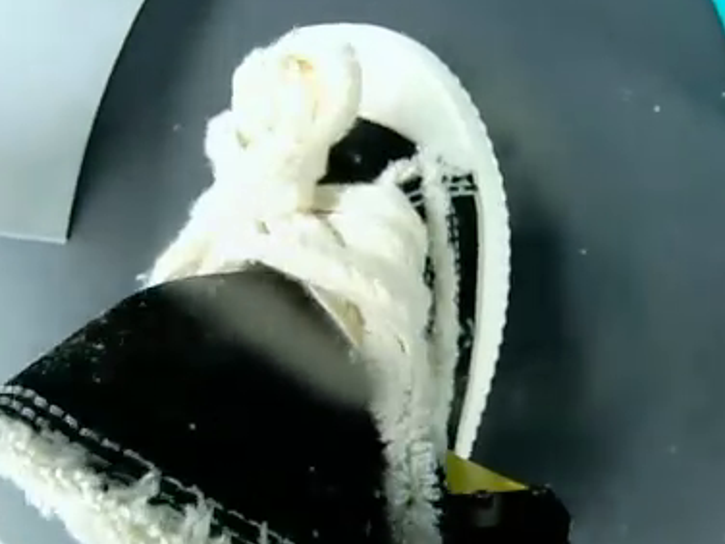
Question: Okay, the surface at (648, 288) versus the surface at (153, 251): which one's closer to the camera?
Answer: surface at (648, 288)

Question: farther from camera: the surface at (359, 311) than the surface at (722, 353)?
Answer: no

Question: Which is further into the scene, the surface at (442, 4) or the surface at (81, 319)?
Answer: surface at (81, 319)

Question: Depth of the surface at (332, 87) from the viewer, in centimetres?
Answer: 8.3

